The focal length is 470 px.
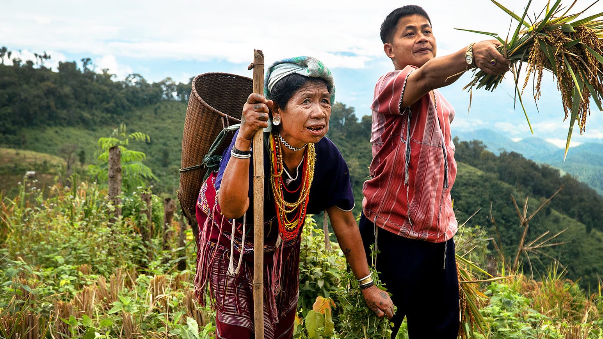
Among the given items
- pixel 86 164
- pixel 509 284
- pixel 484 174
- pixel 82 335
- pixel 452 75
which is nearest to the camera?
pixel 452 75

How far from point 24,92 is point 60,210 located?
3038cm

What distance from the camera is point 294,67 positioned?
1989mm

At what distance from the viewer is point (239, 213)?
1940mm

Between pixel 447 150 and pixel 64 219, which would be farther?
pixel 64 219

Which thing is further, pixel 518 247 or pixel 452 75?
pixel 518 247

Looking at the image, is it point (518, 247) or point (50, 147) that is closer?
point (518, 247)

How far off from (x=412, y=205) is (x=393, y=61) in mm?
805

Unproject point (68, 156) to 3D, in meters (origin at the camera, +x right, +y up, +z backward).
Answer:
(-11.56, 0.66, -24.23)

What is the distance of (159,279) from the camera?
4.43 m

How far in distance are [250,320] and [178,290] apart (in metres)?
2.36

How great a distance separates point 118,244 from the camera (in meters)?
5.37

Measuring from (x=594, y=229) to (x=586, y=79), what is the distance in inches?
572

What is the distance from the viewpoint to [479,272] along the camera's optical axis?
4.57 m

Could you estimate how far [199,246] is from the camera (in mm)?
2324

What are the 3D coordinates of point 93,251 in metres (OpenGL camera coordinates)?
(-2.26, -0.89, -5.29)

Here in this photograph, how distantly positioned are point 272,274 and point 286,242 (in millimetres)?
165

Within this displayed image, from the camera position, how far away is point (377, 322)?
2232 millimetres

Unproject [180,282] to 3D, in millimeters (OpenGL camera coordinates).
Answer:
(-1143, -1070, -4542)

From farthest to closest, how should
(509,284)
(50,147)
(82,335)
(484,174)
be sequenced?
(50,147), (484,174), (509,284), (82,335)

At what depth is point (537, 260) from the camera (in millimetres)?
11060

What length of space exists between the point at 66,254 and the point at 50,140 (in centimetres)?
2750

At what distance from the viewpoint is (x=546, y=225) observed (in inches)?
508
